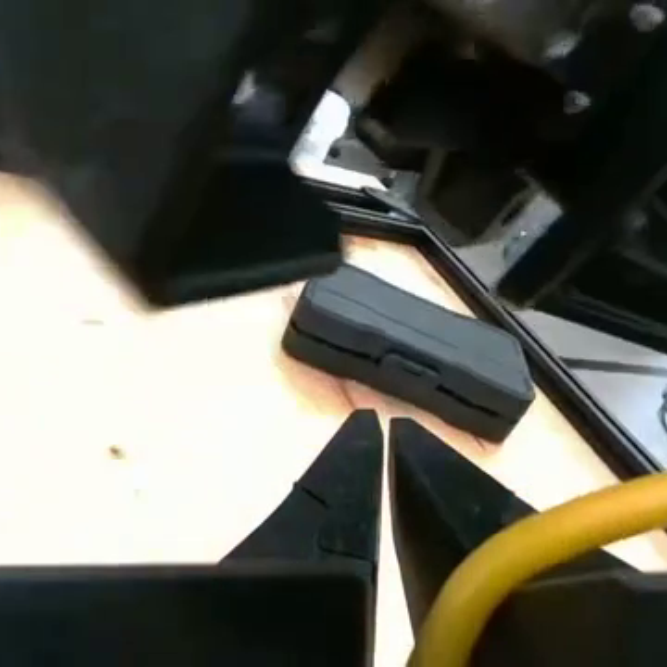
Q1. What distance lies between the black case located at x=369, y=332 and the tips of the gripper? No need to be exact. Tell me briefly.
A1. About 25 centimeters straight-line.

